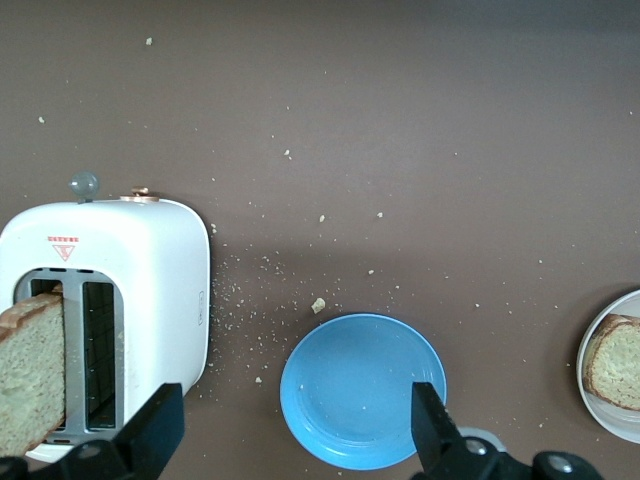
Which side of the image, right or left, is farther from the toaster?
right

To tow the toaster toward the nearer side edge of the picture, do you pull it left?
yes

